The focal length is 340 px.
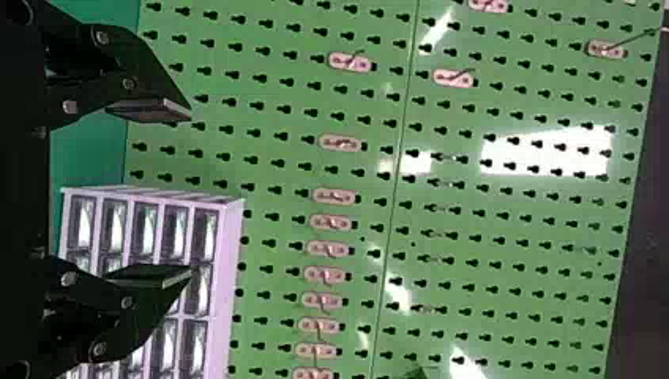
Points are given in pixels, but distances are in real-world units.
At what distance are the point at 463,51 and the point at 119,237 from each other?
2.166 feet

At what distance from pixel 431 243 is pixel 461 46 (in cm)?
38.2

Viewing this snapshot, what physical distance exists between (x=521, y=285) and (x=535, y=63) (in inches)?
17.23

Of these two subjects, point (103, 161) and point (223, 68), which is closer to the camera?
point (103, 161)

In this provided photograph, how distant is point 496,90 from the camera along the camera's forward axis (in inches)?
25.74

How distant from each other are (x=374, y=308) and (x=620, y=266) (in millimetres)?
520

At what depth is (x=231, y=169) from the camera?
2.046 feet

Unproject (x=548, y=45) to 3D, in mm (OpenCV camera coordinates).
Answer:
(432, -296, 681)

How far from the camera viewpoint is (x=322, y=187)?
0.640 m

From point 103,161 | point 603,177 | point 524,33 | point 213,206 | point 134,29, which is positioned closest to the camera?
point 213,206

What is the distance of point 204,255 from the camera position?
0.476 m

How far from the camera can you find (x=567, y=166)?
67.5 centimetres

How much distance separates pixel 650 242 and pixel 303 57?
0.866 m

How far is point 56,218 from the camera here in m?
0.457

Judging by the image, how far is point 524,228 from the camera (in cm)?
67.6

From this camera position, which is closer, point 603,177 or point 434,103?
point 434,103

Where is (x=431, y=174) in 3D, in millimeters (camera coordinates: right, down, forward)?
(187, -33, 654)

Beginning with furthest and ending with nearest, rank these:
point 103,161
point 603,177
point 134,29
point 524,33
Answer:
point 603,177 > point 524,33 > point 134,29 > point 103,161

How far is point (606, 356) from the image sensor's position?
71.1 centimetres

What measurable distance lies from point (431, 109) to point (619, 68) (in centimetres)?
39.3

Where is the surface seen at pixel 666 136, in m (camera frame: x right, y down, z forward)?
(0.734, -0.122, 0.746)

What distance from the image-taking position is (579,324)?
2.328 feet

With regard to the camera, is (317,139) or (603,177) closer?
(317,139)
